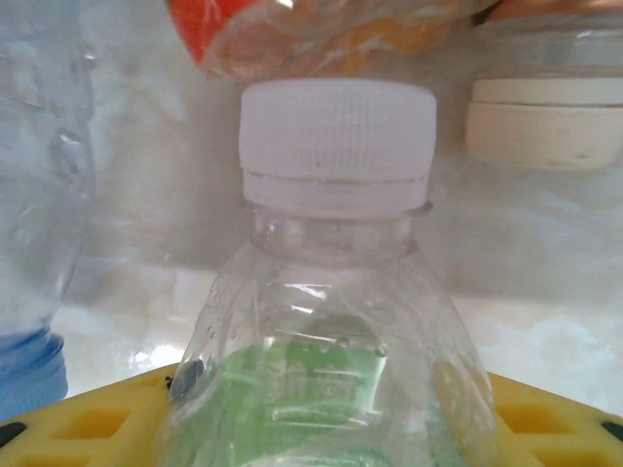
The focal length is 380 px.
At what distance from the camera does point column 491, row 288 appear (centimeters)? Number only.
11.5
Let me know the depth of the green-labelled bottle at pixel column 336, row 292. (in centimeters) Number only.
7.5
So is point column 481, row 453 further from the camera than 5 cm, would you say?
Yes
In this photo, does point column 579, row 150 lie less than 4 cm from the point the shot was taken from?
No
